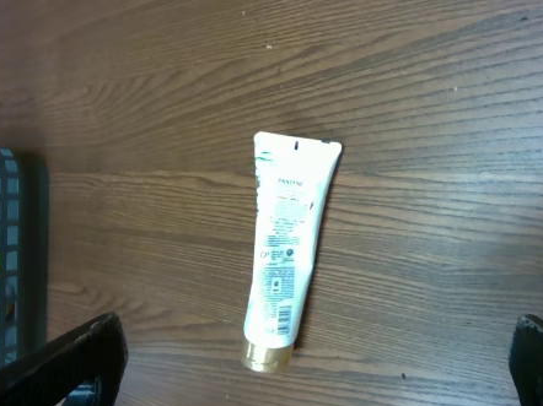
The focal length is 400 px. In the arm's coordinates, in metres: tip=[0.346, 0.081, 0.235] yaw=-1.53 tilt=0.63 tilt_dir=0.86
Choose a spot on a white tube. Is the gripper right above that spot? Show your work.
White tube: pixel (296, 161)
Going straight down, the gripper lands at: (464, 231)
Error right in the image ≈ -0.138 m
Error up in the image ≈ 0.057 m
Image right, in the arm's axes = (cos(yaw), sin(yaw)) = (cos(-1.53), sin(-1.53)) = (0.041, -0.999)
Image up, in the arm's axes = (-sin(yaw), cos(yaw)) = (0.999, 0.041)
Move = error right * image right + error up * image up = -0.138 * (0.041, -0.999) + 0.057 * (0.999, 0.041) = (0.051, 0.140) m
New position = tip + move = (0.346, 0.081) + (0.051, 0.140) = (0.397, 0.221) m
Distance to move = sqrt(0.051^2 + 0.140^2) = 0.149 m
Lined up (within 0.02 m)? 0.149 >= 0.02, so no
